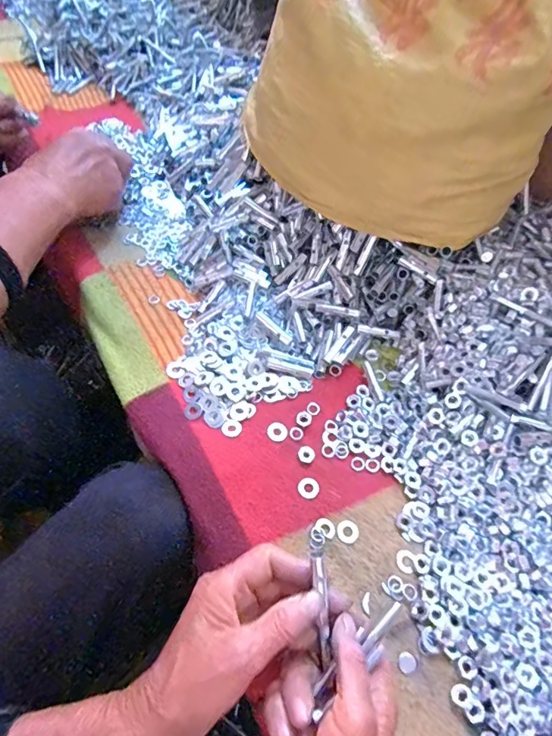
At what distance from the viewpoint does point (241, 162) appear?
1.734 ft

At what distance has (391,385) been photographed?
1.421 feet

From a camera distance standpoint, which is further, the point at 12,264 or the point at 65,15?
the point at 65,15

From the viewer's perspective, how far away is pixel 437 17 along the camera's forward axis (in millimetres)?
336

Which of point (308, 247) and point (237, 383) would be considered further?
point (308, 247)

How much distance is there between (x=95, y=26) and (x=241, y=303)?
1.888ft

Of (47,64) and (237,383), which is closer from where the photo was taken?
(237,383)

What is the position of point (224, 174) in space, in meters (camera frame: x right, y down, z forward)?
(-0.060, -0.227, 0.535)

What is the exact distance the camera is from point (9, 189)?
1.419ft

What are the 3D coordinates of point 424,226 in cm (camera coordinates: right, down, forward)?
(14.0, -13.3, 42.6)

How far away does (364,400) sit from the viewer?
0.423 meters

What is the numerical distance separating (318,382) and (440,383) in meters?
0.110

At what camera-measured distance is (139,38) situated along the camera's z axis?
69.6 centimetres

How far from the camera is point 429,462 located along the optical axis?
15.03 inches

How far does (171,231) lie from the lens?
55.1 centimetres

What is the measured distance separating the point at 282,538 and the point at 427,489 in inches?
4.98

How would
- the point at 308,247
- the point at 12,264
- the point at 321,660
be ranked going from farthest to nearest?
1. the point at 308,247
2. the point at 12,264
3. the point at 321,660

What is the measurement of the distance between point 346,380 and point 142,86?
57.5 cm

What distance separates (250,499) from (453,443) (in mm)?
177

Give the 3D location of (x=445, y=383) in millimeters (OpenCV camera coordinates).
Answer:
(146, 13, 392)

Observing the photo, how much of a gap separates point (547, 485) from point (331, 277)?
0.877ft

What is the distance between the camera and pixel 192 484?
38.6 cm

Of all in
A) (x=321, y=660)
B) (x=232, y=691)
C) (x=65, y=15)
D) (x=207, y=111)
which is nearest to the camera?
(x=232, y=691)
